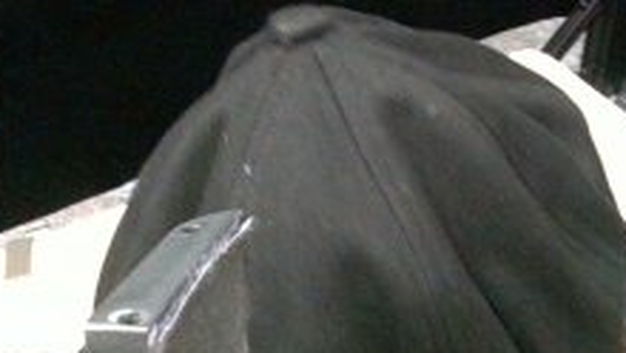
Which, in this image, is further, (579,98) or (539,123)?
(579,98)

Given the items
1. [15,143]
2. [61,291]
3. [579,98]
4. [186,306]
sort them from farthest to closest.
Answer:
[15,143]
[579,98]
[61,291]
[186,306]

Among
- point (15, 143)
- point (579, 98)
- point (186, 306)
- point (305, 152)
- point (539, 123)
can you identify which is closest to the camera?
point (186, 306)

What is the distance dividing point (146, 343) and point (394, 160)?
4.59 inches

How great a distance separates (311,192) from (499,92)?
7.4cm

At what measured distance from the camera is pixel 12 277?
20.08 inches

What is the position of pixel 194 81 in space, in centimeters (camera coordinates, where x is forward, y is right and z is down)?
(121.8, -22.0, -18.1)

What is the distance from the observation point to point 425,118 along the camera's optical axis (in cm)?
17.8

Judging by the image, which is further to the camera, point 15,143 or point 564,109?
point 15,143

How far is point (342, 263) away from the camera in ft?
0.547

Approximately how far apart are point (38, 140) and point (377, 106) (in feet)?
3.630

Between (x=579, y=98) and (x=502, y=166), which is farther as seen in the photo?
(x=579, y=98)

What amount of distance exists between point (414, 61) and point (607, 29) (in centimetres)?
139.7

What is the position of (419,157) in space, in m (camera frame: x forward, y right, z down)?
(0.176, 0.031, -0.005)

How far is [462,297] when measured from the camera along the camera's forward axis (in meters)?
0.171

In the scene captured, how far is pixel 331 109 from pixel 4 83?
1.043 metres

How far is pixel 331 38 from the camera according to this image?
7.65 inches

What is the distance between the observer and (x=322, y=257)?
16.8 centimetres

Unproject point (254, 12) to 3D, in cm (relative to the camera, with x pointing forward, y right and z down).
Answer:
(118.2, -10.4, -30.3)

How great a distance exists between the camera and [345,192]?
0.171 m

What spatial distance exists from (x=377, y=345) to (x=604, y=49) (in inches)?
57.85

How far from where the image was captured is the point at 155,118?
1.233 metres

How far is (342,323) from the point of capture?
16.7cm
